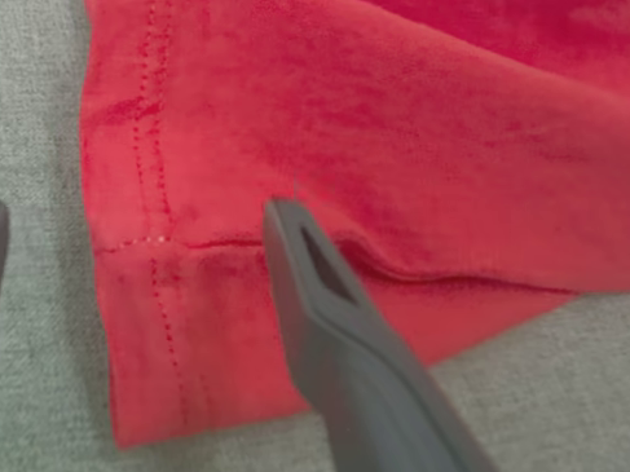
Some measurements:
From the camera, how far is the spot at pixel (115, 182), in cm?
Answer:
It's 13.1 centimetres away.
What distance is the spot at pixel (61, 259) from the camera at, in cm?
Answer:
Around 12.9 centimetres.
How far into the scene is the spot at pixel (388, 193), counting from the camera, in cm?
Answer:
That's 17.1 centimetres.
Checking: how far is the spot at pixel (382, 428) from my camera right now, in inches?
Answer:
It's 3.0 inches away.
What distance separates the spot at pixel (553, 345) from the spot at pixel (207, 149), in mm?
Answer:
104 millimetres or so.
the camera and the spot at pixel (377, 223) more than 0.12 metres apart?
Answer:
Yes
